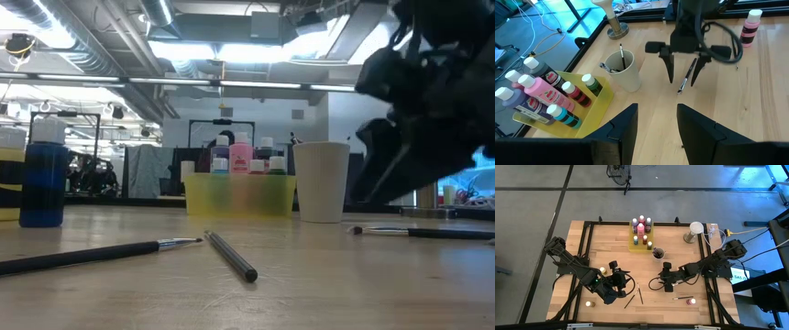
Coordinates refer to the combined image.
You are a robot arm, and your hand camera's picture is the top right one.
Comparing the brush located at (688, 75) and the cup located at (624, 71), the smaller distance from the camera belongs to the cup.
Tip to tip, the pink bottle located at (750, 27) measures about 4 inches.
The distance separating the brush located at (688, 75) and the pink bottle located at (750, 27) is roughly 8 inches.
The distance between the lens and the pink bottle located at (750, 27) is 15 inches.
